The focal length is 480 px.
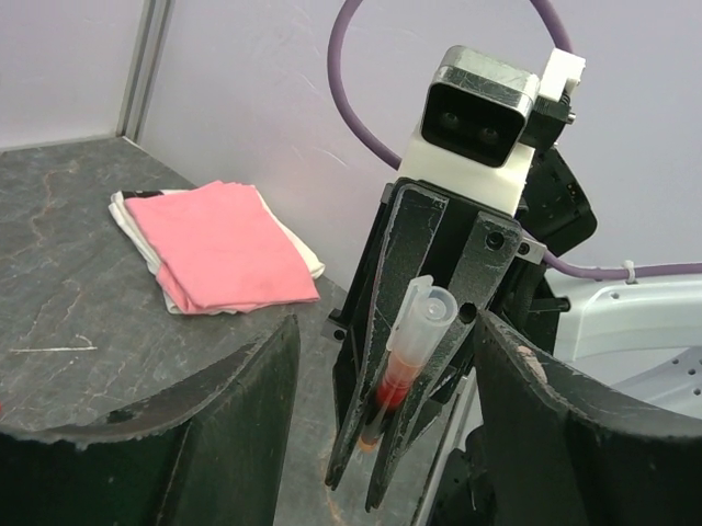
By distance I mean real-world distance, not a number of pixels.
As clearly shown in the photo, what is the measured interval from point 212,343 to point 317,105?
387mm

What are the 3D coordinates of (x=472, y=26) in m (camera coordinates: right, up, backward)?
(0.158, 0.307, -0.603)

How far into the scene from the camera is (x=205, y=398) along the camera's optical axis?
0.276 ft

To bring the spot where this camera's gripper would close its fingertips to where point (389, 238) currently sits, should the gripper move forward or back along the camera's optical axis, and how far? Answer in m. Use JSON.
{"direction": "forward", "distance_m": 0.055}

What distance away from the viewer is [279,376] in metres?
0.119

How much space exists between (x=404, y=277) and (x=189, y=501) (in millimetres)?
142

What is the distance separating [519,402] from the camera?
0.300ft

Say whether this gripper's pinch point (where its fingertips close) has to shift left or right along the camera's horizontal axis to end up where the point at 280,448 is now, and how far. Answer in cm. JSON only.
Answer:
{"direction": "left", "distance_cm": 2.9}

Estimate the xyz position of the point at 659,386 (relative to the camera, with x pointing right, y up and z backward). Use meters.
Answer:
(0.257, -0.103, -0.372)

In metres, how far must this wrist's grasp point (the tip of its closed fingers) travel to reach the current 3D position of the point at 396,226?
0.066

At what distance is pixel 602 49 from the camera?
21.61 inches

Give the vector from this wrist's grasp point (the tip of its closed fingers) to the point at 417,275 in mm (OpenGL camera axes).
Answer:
(17, 14, -51)

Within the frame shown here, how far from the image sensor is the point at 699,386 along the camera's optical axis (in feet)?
1.157

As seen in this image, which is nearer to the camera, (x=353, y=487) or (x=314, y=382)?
(x=353, y=487)

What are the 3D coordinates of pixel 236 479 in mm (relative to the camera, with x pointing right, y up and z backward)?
(-20, -39, -87)

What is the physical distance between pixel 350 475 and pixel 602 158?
0.497 meters

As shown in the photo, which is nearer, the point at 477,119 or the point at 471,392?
the point at 477,119

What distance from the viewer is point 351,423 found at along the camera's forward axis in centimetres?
18.2

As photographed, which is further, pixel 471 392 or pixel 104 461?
pixel 471 392

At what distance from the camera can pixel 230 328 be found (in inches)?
23.70

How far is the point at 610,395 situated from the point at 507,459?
0.103 feet

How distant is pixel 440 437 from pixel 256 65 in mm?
612

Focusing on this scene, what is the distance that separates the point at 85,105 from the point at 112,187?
16.8 centimetres

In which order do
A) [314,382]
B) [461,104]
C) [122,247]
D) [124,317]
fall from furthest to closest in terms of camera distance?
1. [122,247]
2. [314,382]
3. [124,317]
4. [461,104]

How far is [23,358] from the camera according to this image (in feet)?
1.516

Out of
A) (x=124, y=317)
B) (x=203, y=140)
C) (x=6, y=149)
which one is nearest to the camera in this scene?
(x=124, y=317)

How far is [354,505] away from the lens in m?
0.483
